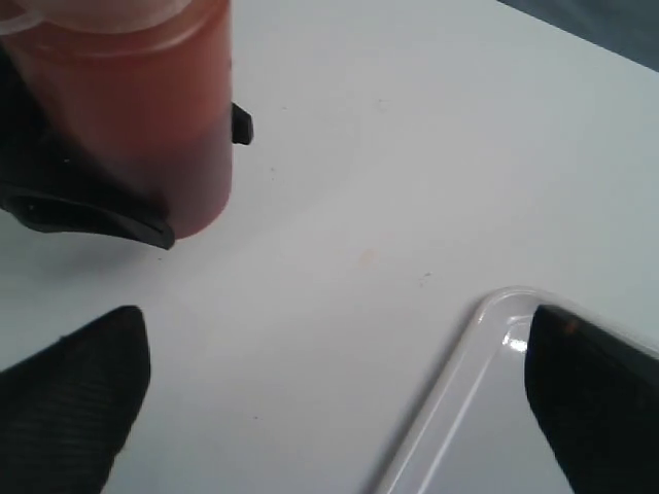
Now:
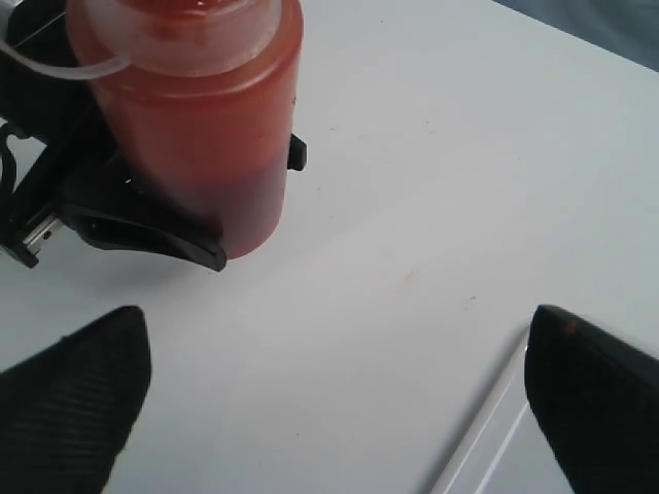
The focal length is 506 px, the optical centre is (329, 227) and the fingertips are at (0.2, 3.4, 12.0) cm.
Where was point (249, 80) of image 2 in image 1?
[176, 37]
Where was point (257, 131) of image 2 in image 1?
[192, 95]
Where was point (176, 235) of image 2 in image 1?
[119, 213]
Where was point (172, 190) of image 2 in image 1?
[108, 164]
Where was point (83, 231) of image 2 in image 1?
[20, 213]
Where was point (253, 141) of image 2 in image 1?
[188, 107]
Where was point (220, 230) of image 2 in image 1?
[166, 206]
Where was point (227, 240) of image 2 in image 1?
[174, 217]
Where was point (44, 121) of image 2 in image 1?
out of view
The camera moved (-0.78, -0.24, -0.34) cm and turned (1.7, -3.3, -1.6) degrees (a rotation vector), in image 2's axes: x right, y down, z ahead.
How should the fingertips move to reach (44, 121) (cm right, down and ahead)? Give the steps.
Match in image 1: out of view, so can't triangulate
Estimated depth ≈ 23.9 cm
Right of the camera ≈ -13.3 cm
Down from the camera ≈ -4.9 cm
Offset = (right, down, depth) − fingertips = (-13.3, -4.9, 23.9) − (0.2, 3.4, 12.0) = (-13.5, -8.3, 11.9) cm
Would closing now pinch that exact spot? no
